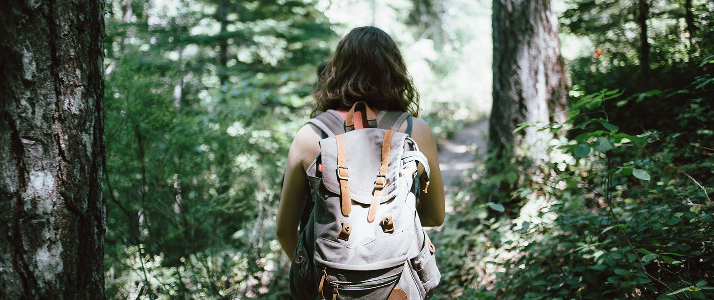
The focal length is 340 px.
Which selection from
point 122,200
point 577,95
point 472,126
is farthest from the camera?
point 472,126

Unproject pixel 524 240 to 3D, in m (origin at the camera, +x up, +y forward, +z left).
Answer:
(-0.73, 2.78, -1.35)

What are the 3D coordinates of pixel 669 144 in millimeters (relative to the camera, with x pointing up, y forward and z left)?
(40, 2455, -2224)

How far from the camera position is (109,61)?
14.4 feet

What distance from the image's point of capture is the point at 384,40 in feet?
5.47

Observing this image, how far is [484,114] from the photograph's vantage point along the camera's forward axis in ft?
40.8

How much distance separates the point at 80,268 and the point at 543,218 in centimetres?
301

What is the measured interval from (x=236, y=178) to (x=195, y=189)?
0.45m

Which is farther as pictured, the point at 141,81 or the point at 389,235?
the point at 141,81

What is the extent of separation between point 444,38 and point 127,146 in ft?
62.9

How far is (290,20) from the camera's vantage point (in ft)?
28.8

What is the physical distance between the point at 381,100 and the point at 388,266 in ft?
2.51

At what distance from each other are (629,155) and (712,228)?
1041 millimetres

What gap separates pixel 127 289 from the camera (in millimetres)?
2543

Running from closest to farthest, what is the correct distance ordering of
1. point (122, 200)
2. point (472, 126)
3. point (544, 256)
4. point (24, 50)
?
point (24, 50) < point (544, 256) < point (122, 200) < point (472, 126)

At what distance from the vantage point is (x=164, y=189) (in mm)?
3096

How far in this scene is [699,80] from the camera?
2184mm

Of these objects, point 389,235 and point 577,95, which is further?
point 577,95

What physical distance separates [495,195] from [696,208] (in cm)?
154

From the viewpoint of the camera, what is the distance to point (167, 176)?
3062 millimetres

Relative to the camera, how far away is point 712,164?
2096 mm

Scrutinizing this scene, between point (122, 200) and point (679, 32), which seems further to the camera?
point (122, 200)

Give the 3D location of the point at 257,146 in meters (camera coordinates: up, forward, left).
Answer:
(0.06, 4.86, 1.41)
